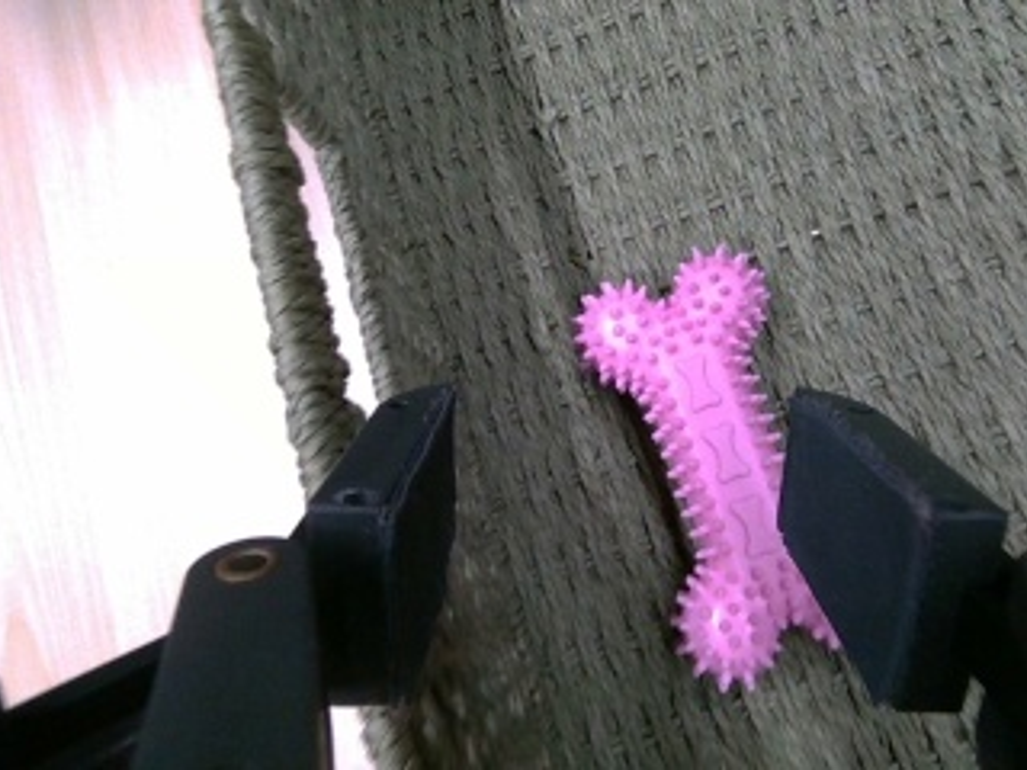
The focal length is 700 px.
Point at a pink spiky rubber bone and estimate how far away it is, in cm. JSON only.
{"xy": [662, 344], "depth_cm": 20.0}
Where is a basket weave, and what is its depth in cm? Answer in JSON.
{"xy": [954, 155], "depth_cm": 22.5}
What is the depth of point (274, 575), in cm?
6.5
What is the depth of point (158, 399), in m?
0.256
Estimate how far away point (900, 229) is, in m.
0.224
